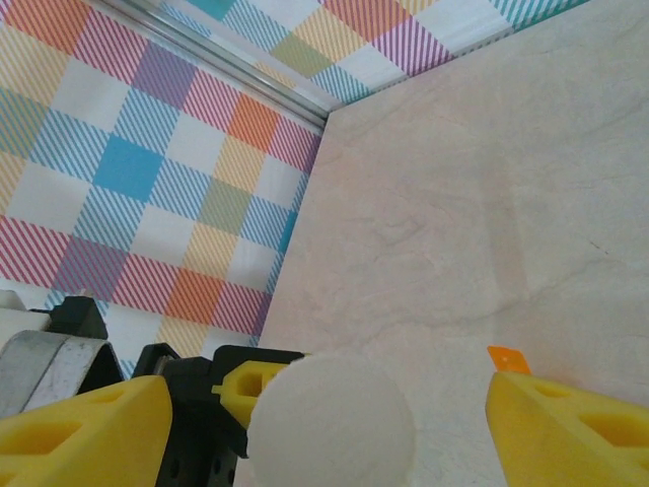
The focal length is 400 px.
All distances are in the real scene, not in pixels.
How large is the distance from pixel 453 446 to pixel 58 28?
2.540ft

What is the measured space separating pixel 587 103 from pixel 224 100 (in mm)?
594

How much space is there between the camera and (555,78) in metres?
0.40

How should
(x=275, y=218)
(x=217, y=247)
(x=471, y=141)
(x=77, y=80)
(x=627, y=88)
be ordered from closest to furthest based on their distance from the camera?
1. (x=627, y=88)
2. (x=471, y=141)
3. (x=77, y=80)
4. (x=217, y=247)
5. (x=275, y=218)

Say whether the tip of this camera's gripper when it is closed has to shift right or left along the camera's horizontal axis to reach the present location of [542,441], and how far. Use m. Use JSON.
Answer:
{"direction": "right", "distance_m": 0.039}

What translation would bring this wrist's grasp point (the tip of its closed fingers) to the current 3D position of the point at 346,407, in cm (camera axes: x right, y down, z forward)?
(0.5, 0.6, 0.7)

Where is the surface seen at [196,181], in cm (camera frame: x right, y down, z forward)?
(-22.6, -11.6, 72.7)

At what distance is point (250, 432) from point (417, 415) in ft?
1.14

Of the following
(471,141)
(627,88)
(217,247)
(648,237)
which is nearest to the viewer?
(648,237)

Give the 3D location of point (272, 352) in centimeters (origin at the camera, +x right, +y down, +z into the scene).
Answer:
(-2.0, 4.6, 17.0)

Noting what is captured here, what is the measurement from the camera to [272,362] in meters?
0.17

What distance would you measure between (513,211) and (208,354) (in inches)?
23.24

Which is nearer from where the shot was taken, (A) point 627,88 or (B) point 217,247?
(A) point 627,88

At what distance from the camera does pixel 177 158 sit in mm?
708

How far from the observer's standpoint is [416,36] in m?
0.54

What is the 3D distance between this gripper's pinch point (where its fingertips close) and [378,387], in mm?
17

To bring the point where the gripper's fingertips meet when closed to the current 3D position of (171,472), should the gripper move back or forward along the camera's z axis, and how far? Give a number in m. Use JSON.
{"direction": "forward", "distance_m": 0.057}

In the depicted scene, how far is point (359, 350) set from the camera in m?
0.50

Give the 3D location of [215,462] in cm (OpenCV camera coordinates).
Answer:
(-4.7, 9.8, 17.9)

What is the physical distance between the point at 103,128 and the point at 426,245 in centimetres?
54.2

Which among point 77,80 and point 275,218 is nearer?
point 77,80

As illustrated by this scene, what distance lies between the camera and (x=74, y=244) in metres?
0.63

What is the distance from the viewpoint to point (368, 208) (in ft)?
1.92

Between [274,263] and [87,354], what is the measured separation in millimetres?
719

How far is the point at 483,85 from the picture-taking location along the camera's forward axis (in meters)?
0.48

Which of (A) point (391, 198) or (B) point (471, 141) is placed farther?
(A) point (391, 198)

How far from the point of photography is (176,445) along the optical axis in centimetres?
15.4
